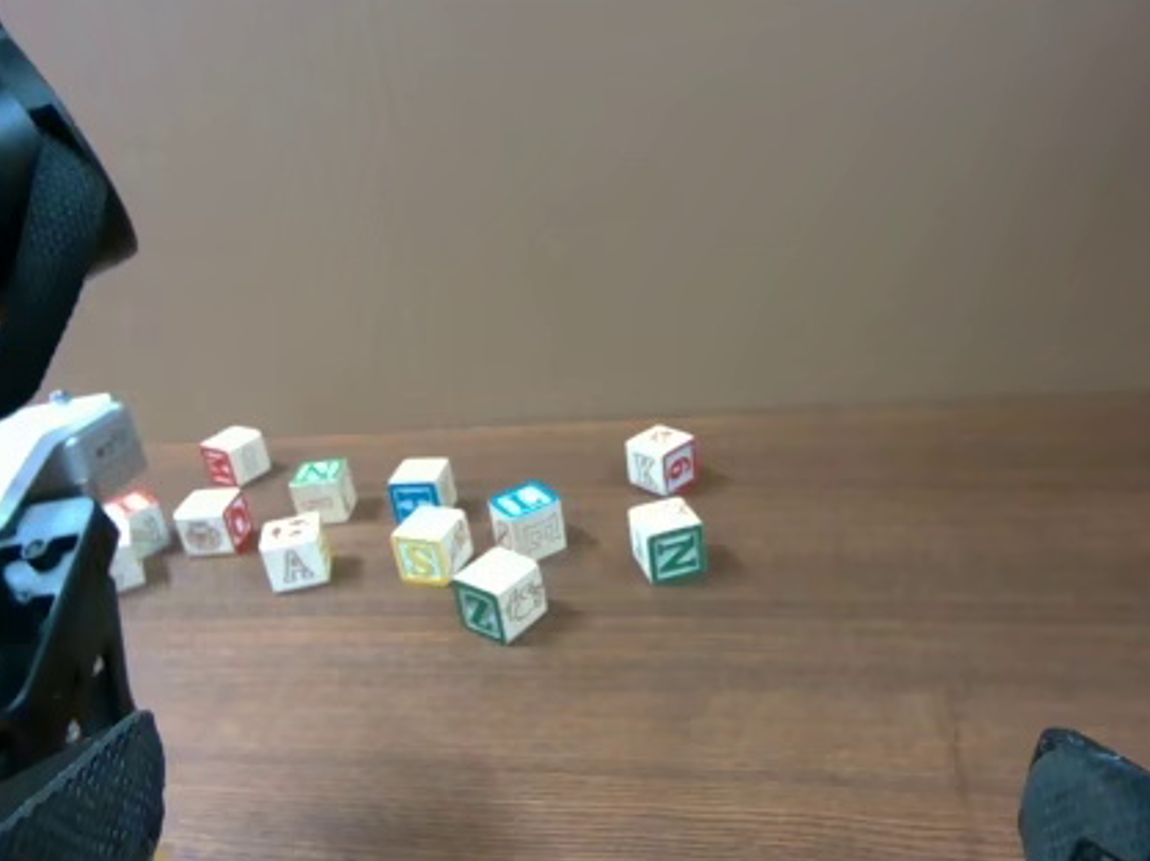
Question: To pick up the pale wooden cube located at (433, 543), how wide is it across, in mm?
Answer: 43mm

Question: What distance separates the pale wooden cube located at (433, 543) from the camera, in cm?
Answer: Around 46.2cm.

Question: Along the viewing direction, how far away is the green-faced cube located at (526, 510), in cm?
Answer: Estimated at 47.4cm.

